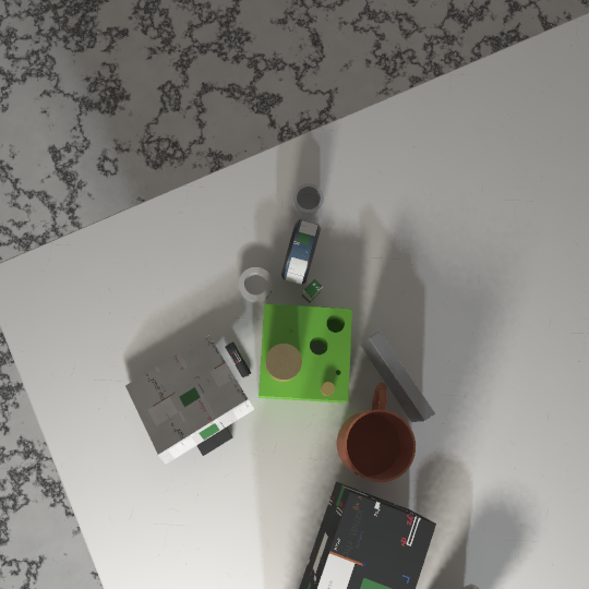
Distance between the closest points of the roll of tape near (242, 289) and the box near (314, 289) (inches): 1.7
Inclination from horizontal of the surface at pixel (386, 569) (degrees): 0
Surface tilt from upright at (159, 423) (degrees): 57
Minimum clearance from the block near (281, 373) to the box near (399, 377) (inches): 0.8
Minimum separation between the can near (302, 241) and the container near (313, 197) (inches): 0.6
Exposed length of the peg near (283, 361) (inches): 1.6
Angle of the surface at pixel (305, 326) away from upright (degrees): 90
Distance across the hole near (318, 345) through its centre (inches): 1.0
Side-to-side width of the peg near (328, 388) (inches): 0.7
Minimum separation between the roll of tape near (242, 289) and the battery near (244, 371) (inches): 2.4
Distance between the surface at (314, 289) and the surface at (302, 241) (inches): 2.7
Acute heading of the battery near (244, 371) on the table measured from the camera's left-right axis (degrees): 60
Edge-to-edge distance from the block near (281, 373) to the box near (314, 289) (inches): 0.5
